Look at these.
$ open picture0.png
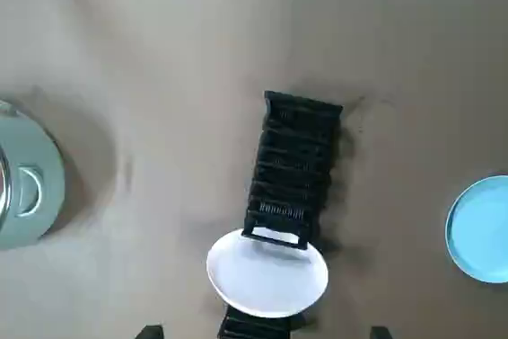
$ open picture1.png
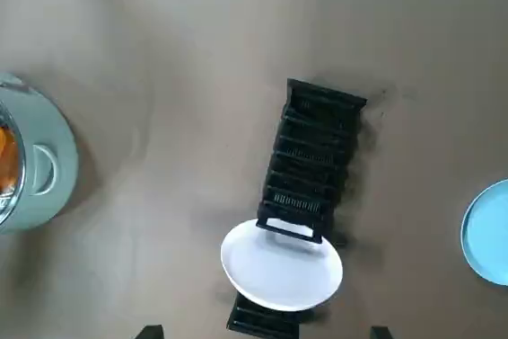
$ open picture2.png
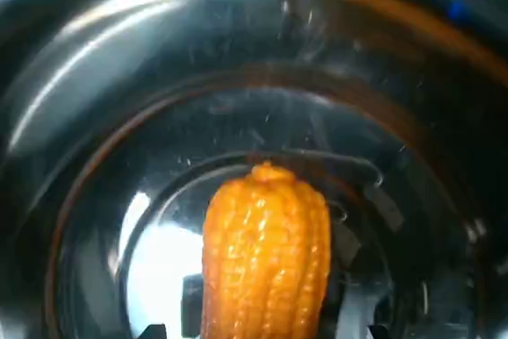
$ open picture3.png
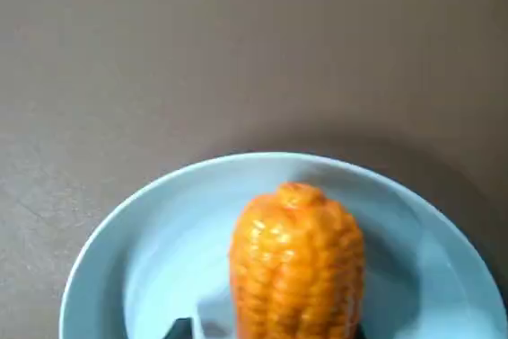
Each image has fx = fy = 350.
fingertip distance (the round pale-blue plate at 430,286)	7.2 cm
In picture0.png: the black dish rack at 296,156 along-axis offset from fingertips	42.6 cm
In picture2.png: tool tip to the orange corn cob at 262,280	4.1 cm
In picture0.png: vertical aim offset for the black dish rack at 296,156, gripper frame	9.0 cm up
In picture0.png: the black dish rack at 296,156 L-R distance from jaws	2.0 cm right
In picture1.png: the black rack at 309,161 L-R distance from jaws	4.1 cm right
